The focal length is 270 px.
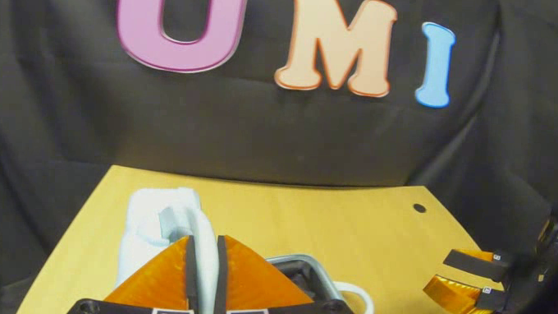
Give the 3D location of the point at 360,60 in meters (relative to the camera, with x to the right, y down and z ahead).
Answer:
(0.212, -0.254, 0.584)

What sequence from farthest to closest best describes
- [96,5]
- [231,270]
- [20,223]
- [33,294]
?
[20,223] > [96,5] > [33,294] > [231,270]

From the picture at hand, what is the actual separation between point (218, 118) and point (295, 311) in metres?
0.567

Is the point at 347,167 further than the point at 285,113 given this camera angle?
Yes

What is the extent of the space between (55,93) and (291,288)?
0.694 meters

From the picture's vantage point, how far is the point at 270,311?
0.072 m

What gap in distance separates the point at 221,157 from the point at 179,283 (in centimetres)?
59.4

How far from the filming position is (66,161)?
0.560 m

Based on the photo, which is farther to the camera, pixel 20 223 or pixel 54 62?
pixel 20 223

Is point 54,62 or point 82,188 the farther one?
point 82,188

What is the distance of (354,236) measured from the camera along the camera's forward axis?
0.624 meters

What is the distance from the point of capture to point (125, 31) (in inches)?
16.49

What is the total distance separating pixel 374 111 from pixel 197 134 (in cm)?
47.1

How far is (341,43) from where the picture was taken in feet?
1.799

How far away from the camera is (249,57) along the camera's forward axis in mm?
520

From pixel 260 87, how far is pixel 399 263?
0.588 m

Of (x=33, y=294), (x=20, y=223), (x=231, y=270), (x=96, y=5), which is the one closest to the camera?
(x=231, y=270)

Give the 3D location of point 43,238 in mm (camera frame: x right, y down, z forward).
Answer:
(-775, 367, 596)

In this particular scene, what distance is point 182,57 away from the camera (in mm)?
484

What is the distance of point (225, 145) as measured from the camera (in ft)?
2.116

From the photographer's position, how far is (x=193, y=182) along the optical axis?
0.676m

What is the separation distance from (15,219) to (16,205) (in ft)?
0.162

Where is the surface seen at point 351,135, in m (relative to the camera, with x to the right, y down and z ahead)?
(0.201, -0.062, 0.701)
